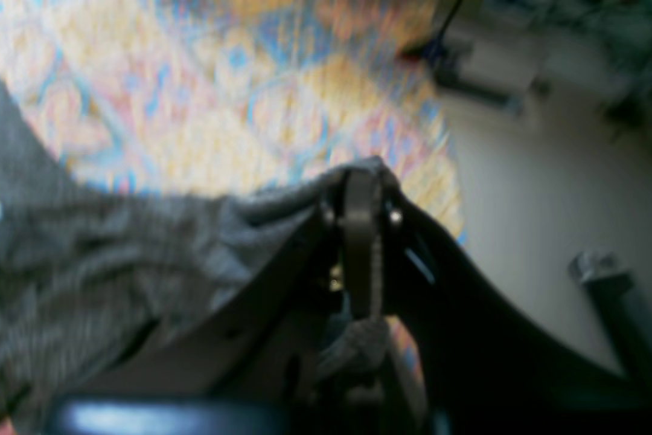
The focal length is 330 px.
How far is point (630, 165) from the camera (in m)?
0.576
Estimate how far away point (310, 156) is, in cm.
33.3
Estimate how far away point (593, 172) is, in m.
0.520
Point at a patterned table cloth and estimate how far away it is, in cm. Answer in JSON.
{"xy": [203, 97], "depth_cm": 31.5}
